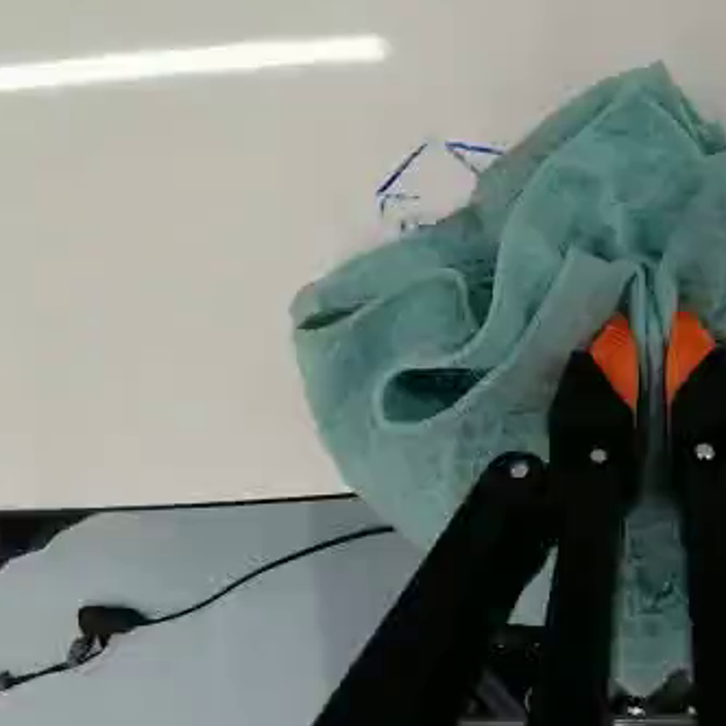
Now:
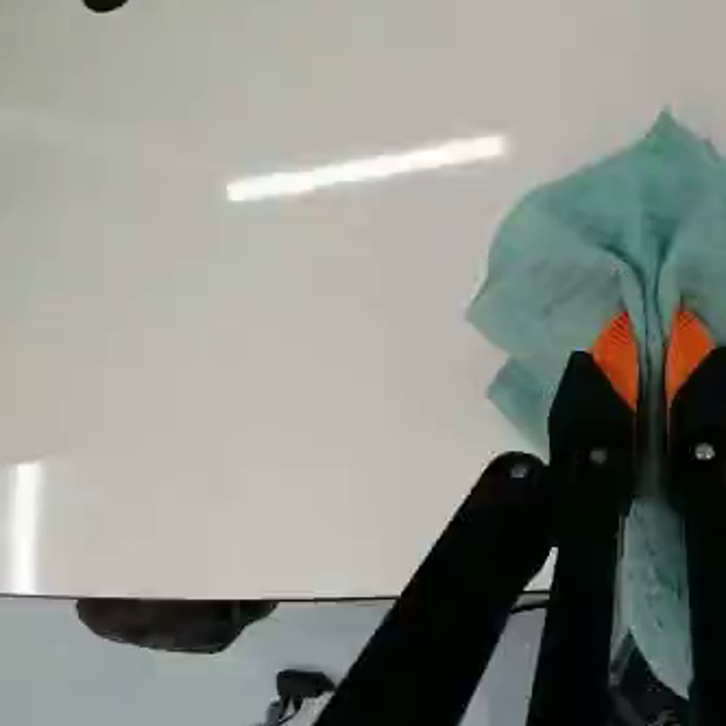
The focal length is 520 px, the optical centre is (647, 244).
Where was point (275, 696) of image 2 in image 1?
[78, 633]
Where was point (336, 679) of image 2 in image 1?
[151, 612]
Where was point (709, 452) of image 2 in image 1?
on the gripper
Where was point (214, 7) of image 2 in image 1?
out of view
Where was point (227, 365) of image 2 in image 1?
out of view
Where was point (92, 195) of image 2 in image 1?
out of view
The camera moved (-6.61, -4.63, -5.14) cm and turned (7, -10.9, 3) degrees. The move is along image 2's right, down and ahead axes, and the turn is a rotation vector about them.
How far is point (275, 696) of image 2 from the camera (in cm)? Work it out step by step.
Match in image 1: (78, 633)
Lens distortion: too large to triangulate
Depth by eye: about 110.6 cm
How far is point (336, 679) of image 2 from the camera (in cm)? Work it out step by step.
Match in image 1: (151, 612)
Lens distortion: too large to triangulate
Depth by eye: about 108.3 cm
